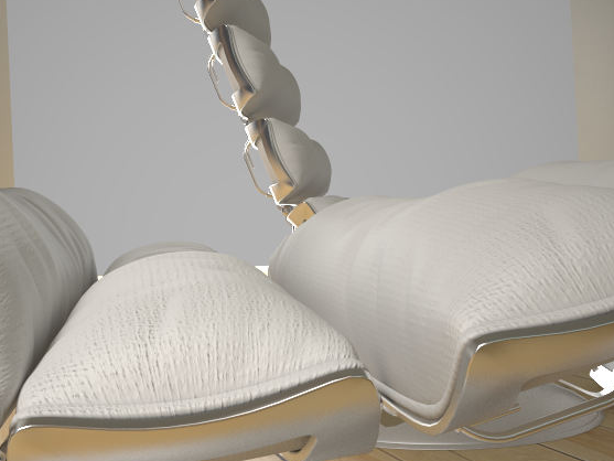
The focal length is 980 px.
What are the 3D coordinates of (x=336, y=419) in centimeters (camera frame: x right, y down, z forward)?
(1, 6, 33)

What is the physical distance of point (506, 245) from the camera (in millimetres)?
367

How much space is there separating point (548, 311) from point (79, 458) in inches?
6.6

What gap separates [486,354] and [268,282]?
0.33 feet

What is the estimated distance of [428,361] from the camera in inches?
15.0

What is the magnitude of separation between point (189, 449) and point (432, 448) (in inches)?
48.4

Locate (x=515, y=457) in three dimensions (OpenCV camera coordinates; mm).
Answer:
(300, 327, 1442)

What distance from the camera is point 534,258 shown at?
356 mm

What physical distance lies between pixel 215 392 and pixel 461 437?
124 cm

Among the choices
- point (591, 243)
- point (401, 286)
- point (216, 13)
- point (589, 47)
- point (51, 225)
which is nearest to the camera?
point (591, 243)

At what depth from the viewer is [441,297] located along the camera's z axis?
37 centimetres

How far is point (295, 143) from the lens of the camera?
60.4 inches

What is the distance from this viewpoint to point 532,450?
4.85 feet

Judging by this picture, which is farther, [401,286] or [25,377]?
[401,286]

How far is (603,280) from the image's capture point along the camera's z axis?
35 cm

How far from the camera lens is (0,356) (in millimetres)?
324

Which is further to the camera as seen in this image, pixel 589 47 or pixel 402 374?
pixel 589 47

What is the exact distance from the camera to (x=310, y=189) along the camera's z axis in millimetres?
1713

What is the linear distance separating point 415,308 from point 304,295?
0.94 feet

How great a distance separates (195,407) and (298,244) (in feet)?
1.38

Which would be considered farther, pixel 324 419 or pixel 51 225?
pixel 51 225

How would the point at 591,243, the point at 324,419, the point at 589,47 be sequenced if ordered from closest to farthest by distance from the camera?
1. the point at 324,419
2. the point at 591,243
3. the point at 589,47

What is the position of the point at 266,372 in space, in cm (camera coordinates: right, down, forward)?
(-1, 5, 33)
